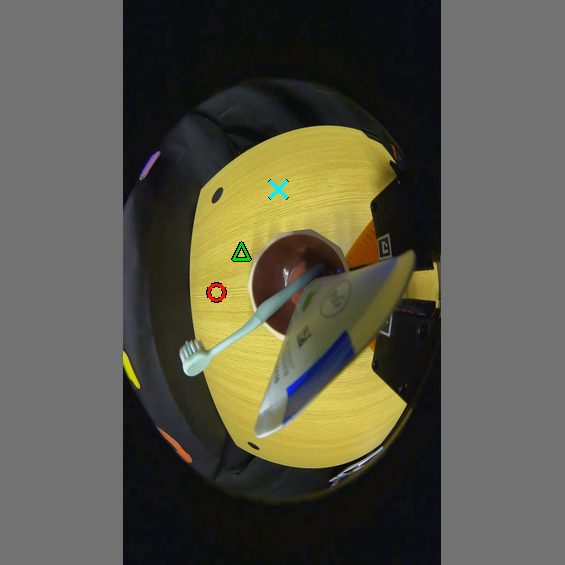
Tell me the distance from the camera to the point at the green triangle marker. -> 39.6 cm
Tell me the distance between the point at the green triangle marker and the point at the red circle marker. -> 17.9 cm
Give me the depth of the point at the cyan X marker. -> 35.6 cm
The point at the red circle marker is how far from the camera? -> 43.1 cm
